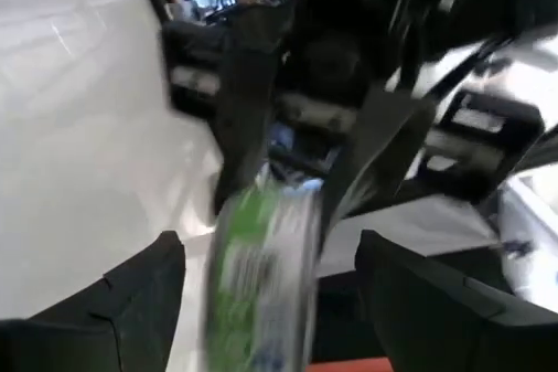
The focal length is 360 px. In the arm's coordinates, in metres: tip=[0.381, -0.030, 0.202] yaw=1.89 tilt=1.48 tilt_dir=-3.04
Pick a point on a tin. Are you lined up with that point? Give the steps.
Tin: at (259, 278)
Spot straight below the gripper: (268, 249)
Offset right in the picture ≈ 0.006 m (measured in the arm's xy plane; from this camera angle, the point appears left of the landing spot)
Offset up in the picture ≈ -0.004 m
Picture right, in the arm's axes = (cos(yaw), sin(yaw)) = (cos(1.89), sin(1.89)) = (-0.314, 0.949)
Picture up, in the arm's axes = (-sin(yaw), cos(yaw)) = (-0.949, -0.314)
Move = offset right × picture right + offset up × picture up = 0.006 × (-0.314, 0.949) + (-0.004) × (-0.949, -0.314) = (0.002, 0.007) m
Goal = tip + move = (0.381, -0.030) + (0.002, 0.007) = (0.383, -0.023) m
Distance to move = √(0.002² + 0.007²) = 0.007 m
Lined up (within 0.02 m)? 0.007 < 0.02, so yes
